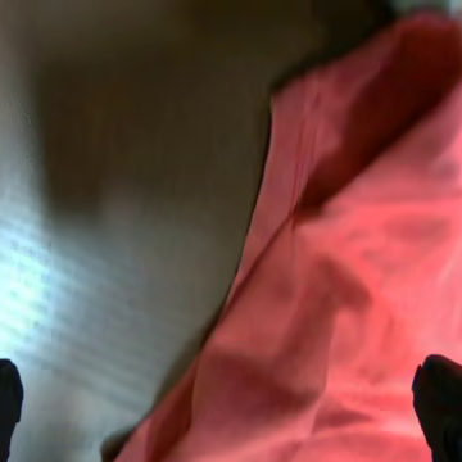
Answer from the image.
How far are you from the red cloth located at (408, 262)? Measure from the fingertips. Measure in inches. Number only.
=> 4.7
